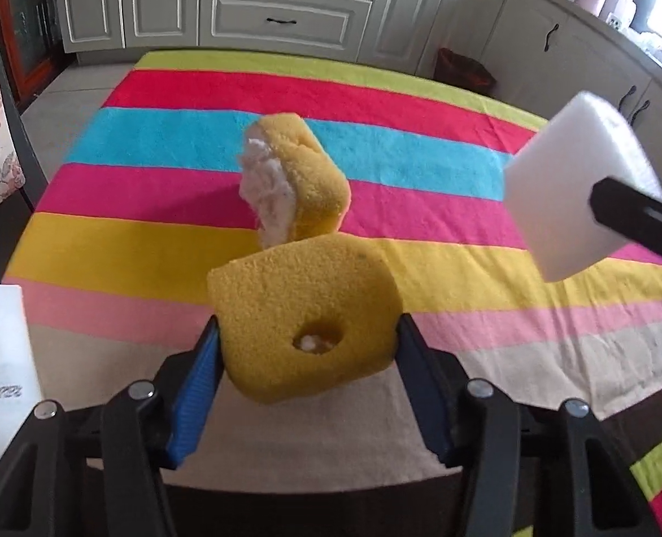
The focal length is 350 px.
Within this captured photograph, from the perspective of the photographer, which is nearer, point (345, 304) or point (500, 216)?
point (345, 304)

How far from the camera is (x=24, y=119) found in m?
0.987

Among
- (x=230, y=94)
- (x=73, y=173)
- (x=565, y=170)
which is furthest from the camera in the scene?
(x=230, y=94)

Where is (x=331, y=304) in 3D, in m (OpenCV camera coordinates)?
(0.000, 0.012, 0.121)

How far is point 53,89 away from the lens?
111.4 cm

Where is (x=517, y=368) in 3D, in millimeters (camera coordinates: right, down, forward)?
(104, 58, 169)

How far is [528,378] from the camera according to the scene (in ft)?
0.548

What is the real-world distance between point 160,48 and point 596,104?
5.747 feet

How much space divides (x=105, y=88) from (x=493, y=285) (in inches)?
65.83

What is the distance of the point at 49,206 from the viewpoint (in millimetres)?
160

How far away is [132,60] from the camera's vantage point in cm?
127.7

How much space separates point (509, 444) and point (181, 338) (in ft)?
0.442

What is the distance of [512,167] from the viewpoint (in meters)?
0.140

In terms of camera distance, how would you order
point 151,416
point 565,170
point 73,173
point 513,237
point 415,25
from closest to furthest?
point 151,416
point 565,170
point 73,173
point 513,237
point 415,25

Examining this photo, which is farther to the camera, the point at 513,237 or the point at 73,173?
the point at 513,237

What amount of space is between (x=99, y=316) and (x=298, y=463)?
4.43 inches

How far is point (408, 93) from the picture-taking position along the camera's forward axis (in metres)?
0.301

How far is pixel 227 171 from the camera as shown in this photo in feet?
0.661

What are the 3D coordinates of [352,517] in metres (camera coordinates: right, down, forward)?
(0.010, 0.105, 0.119)

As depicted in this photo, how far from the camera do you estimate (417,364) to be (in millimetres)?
99

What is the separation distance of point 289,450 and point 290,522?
0.108 ft

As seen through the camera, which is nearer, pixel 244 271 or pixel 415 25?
pixel 244 271

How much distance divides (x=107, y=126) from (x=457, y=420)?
27.1 cm
